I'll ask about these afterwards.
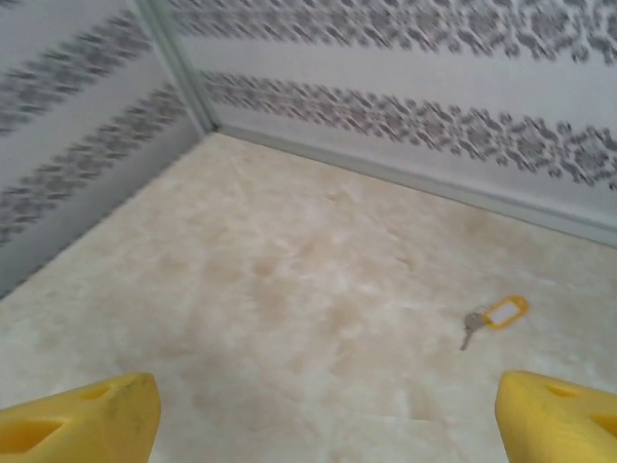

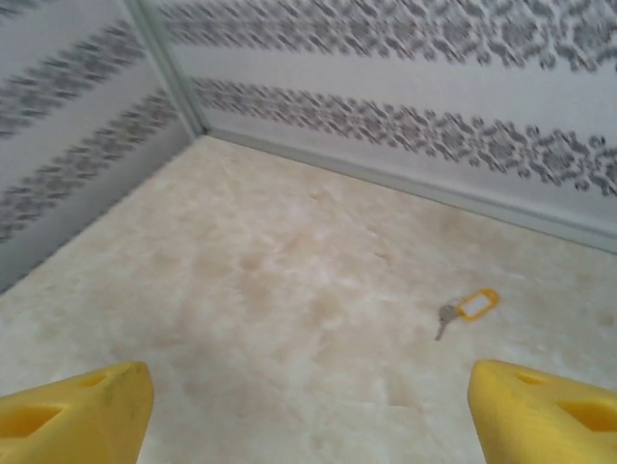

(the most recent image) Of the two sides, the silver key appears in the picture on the right.
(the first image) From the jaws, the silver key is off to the right as seen in the photo.
